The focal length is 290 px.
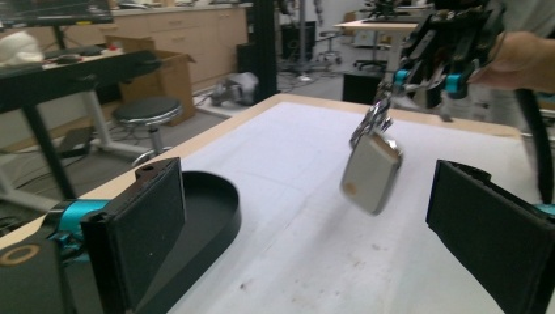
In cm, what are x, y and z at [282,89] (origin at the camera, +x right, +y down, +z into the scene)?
(4.7, -73.1, 308.8)

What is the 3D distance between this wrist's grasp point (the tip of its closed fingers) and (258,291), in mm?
198

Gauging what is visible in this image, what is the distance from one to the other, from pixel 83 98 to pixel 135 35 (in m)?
0.969

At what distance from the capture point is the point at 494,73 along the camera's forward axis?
313 millimetres

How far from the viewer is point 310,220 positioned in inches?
13.81

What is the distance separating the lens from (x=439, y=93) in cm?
25.4

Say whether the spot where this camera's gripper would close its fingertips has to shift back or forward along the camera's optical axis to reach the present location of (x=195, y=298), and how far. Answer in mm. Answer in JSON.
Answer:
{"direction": "forward", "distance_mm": 151}

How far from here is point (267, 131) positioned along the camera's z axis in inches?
23.02

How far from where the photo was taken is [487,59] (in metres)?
0.254

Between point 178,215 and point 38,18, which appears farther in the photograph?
point 38,18

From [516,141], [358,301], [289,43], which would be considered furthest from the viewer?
[289,43]

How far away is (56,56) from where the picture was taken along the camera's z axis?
1438 millimetres

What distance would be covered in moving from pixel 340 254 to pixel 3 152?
2.675 meters

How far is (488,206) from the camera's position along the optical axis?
72 mm

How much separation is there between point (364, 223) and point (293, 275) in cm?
11.4

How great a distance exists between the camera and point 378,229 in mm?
331

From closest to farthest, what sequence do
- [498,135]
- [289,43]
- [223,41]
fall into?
[498,135]
[223,41]
[289,43]

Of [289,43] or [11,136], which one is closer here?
[11,136]

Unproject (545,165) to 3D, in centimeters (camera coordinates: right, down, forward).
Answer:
(34.6, 1.1, 36.5)

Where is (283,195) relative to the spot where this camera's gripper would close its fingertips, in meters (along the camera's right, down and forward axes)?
(-0.002, 0.046, 0.283)

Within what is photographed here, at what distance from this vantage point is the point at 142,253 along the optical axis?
0.066 m

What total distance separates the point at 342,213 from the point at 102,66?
0.309m

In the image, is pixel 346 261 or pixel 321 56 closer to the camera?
pixel 346 261

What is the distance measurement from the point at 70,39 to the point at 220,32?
5.685 ft

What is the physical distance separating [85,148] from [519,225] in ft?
7.694

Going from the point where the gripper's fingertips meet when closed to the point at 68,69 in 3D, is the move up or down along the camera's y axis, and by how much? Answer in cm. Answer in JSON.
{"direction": "up", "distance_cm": 8.4}

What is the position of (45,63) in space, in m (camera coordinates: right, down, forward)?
(-1.093, -0.440, 1.324)
